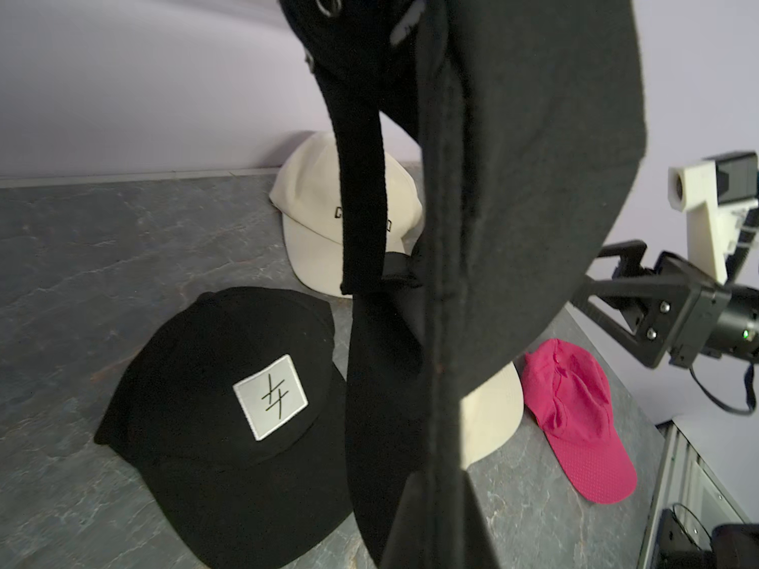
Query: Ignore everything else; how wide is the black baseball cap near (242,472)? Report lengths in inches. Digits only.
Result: 8.3
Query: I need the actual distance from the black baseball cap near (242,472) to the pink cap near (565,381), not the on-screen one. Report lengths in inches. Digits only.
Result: 17.9
